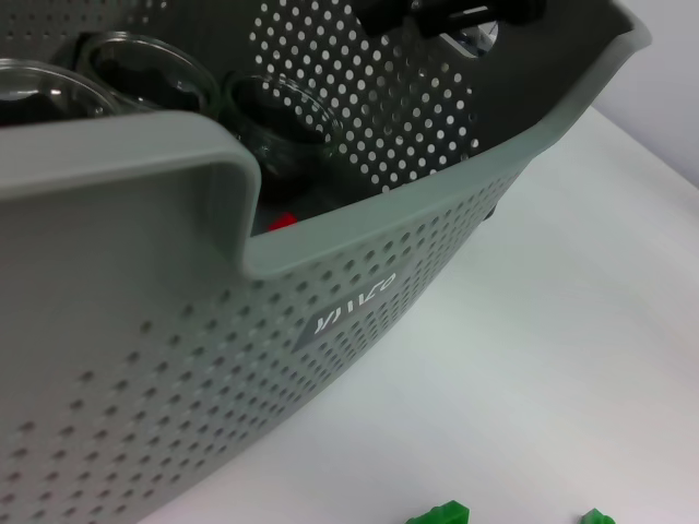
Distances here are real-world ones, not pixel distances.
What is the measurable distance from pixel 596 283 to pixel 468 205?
32.0 cm

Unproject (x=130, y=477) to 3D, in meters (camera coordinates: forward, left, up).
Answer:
(0.188, 0.059, -0.059)

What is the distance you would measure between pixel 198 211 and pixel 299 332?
0.310 ft

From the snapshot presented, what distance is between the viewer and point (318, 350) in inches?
9.17

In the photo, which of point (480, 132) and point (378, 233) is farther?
point (480, 132)

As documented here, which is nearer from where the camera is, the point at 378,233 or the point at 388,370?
the point at 378,233

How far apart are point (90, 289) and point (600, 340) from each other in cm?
43.2

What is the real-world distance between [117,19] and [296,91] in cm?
11.3

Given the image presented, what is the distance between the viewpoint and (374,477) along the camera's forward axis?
305mm

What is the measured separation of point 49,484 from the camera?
15.3cm

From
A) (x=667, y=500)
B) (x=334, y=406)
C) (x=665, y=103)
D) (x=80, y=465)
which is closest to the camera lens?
(x=80, y=465)

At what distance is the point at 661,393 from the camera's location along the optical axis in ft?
1.510

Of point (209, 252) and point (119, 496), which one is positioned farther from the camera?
point (119, 496)

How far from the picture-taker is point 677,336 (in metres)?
0.528

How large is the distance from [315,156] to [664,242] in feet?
1.367

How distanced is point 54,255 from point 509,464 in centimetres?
30.4

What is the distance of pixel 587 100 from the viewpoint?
10.22 inches

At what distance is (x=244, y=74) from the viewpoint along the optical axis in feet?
1.410

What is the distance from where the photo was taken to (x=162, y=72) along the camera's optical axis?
392 mm

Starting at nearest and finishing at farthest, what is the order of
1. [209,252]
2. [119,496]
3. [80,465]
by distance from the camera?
[209,252] → [80,465] → [119,496]

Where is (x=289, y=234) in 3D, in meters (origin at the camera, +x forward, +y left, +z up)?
(0.142, 0.011, 0.007)

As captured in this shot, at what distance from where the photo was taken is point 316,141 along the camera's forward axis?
1.411ft

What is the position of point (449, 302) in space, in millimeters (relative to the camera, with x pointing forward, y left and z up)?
(427, -69, -23)
